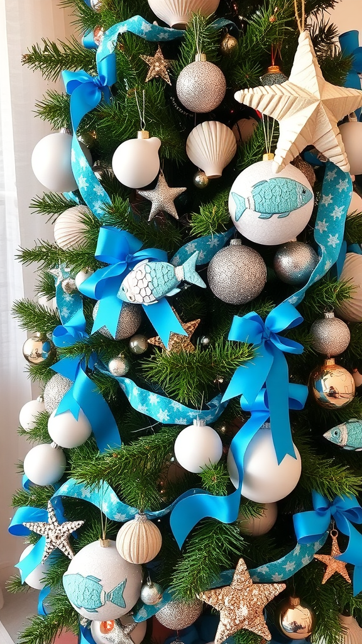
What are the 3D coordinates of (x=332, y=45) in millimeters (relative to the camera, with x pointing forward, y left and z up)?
(676, -224, 407)

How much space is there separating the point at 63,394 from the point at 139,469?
183 mm

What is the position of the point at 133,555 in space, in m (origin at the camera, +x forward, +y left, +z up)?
(0.53, 0.05, -0.27)

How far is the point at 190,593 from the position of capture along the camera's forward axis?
1.68ft

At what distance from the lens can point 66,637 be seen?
0.90m

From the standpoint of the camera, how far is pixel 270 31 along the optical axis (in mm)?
524

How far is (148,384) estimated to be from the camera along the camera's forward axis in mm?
632

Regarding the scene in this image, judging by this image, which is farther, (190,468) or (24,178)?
(24,178)

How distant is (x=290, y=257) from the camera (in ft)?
1.79

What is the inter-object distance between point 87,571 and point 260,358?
33 cm

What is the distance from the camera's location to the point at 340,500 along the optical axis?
0.57 metres

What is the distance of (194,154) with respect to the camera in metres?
0.56

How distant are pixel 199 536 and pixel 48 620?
252mm

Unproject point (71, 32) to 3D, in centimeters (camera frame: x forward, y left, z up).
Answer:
(125, 30, 79)

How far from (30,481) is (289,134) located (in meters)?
0.63

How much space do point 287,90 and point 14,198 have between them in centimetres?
83

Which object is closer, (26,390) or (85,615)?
(85,615)

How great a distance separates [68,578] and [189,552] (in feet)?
0.50

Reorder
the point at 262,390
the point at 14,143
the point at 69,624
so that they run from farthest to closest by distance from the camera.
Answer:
the point at 14,143 → the point at 69,624 → the point at 262,390

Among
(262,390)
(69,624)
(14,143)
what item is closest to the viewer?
(262,390)

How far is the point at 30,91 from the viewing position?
1.10m

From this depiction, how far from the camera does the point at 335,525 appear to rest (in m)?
0.60

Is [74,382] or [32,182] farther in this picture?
[32,182]
